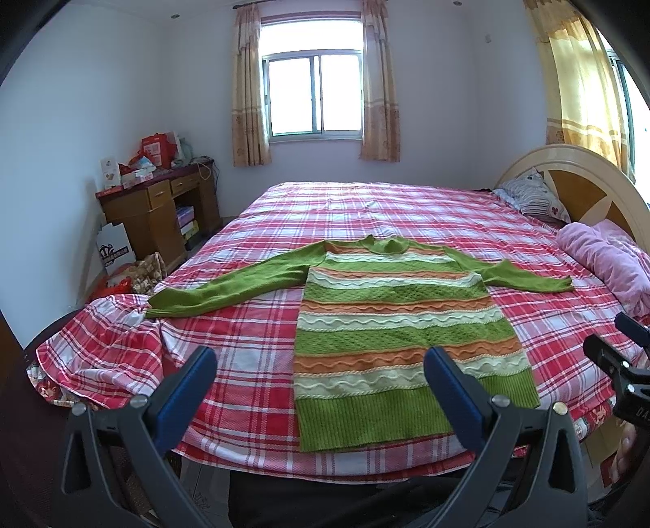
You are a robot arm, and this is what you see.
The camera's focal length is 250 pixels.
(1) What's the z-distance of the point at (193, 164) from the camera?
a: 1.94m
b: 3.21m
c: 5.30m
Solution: a
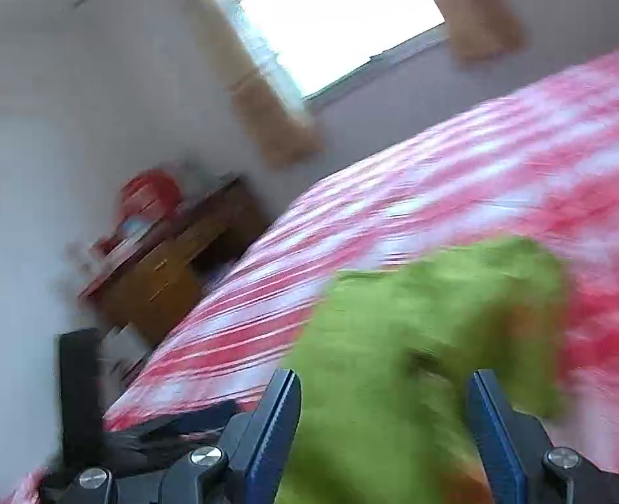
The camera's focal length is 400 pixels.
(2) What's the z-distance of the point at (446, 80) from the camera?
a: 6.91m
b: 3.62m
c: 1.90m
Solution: c
